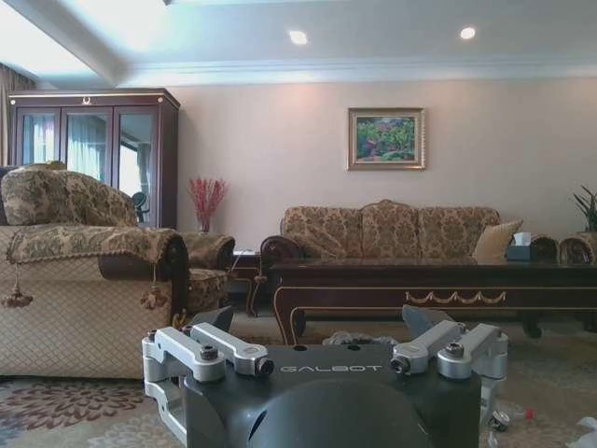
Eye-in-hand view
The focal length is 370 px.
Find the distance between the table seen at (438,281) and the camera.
1.59 meters.
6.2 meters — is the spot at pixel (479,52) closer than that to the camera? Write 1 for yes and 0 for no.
1
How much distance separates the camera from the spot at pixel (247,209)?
3.66 meters.
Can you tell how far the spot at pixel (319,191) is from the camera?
3.63 meters.
